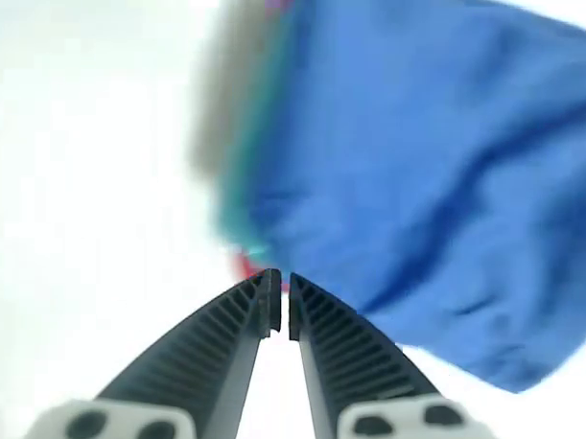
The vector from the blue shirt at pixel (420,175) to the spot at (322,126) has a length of 4.6 centimetres.
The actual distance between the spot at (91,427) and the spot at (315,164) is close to 11.7 centimetres.
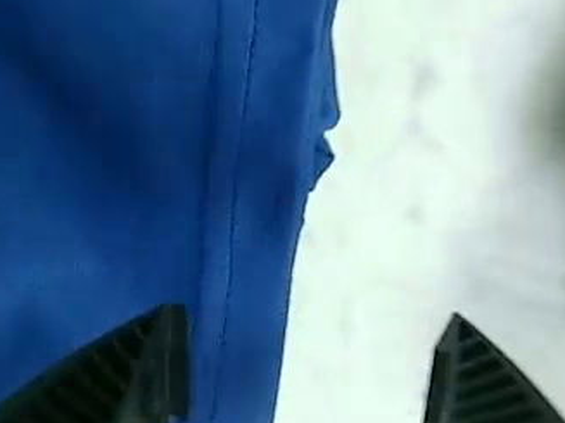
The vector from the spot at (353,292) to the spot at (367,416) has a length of 3.1 centimetres.
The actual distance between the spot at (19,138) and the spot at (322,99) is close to 6.9 centimetres.
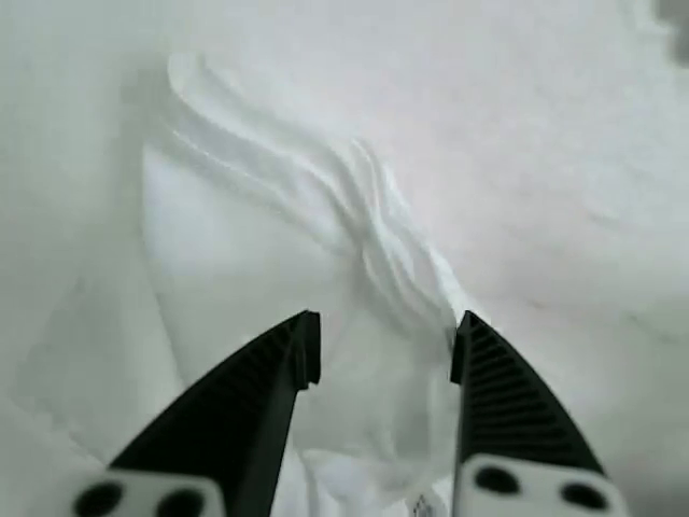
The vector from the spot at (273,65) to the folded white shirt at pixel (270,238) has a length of 6.5 centimetres.
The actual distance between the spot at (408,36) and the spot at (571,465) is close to 14.6 centimetres.
